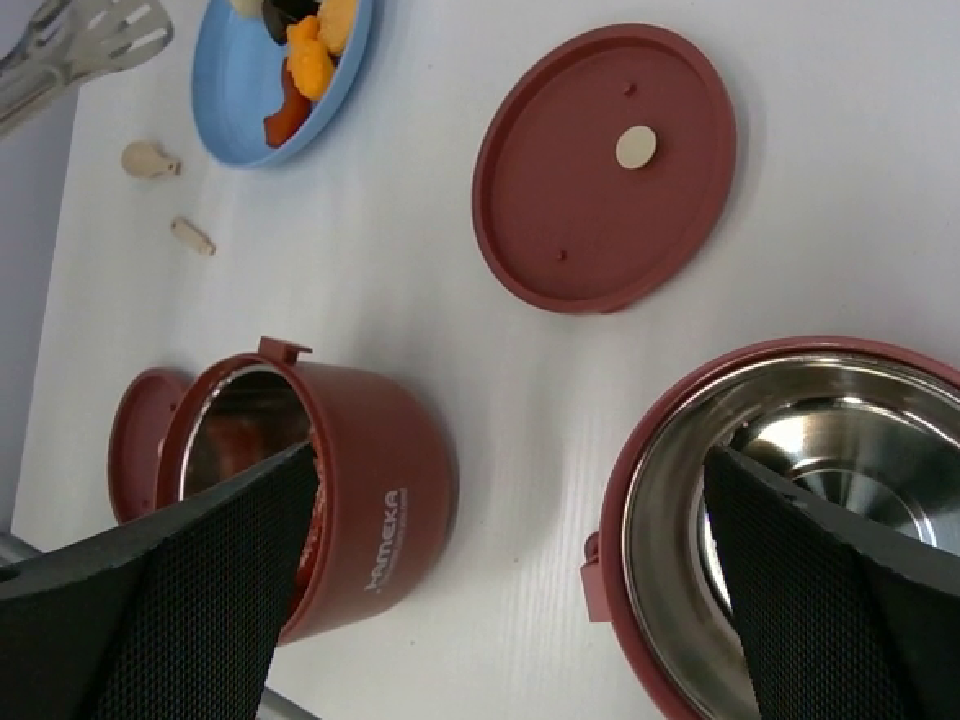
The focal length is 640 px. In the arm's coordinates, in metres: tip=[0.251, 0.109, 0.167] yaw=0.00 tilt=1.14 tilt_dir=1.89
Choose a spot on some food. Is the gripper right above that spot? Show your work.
Food: at (338, 5)
Going straight down, the gripper lands at: (671, 462)
Gap right in the picture ~ -0.233 m
Gap up in the picture ~ 0.309 m
Picture right, in the arm's axes = (cos(yaw), sin(yaw)) = (cos(0.00), sin(0.00)) = (1.000, 0.000)
Picture up, in the arm's axes = (-sin(yaw), cos(yaw)) = (0.000, 1.000)
Move = gap right * picture right + gap up * picture up = -0.233 * (1.000, 0.000) + 0.309 * (0.000, 1.000) = (-0.233, 0.309) m
Goal = tip + move = (0.251, 0.109) + (-0.233, 0.309) = (0.018, 0.418) m
Distance to move = sqrt((-0.233)**2 + 0.309**2) = 0.387 m
Lined up (within 0.02 m)? 0.387 >= 0.02, so no
